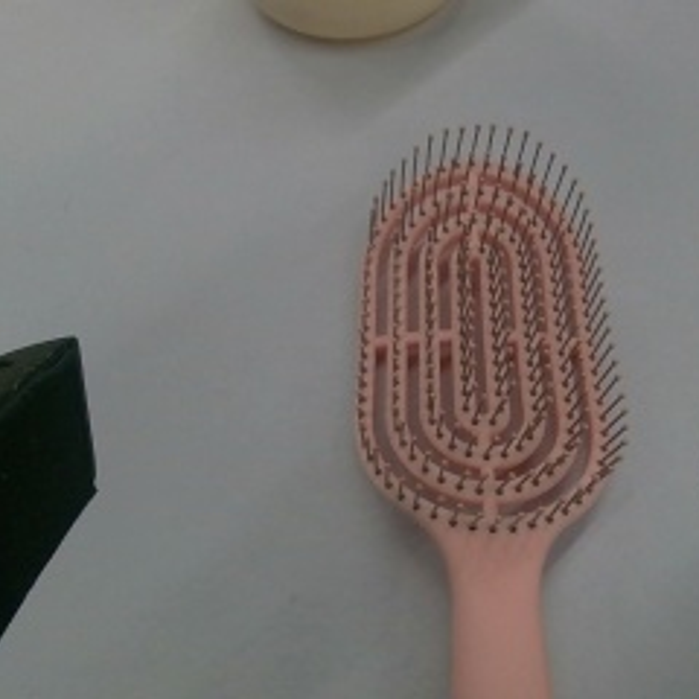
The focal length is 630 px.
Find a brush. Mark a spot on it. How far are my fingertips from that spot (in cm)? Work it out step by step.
Where the fingertips would meet: pixel (388, 361), depth ≈ 11.2 cm
Brush: pixel (487, 350), depth ≈ 19.0 cm
Ahead = object depth - fingertip depth = 19.0 - 11.2 = 7.8 cm
Right of the fingertips ≈ 3.7 cm
Down from the fingertips ≈ -0.2 cm
Straight-line distance = √(ahead² + right² + down²) = √(7.8² + 3.7² + (-0.2)²) = 8.6 cm
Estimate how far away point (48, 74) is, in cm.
28.8
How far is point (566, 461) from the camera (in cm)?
16.9
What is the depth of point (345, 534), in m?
0.182
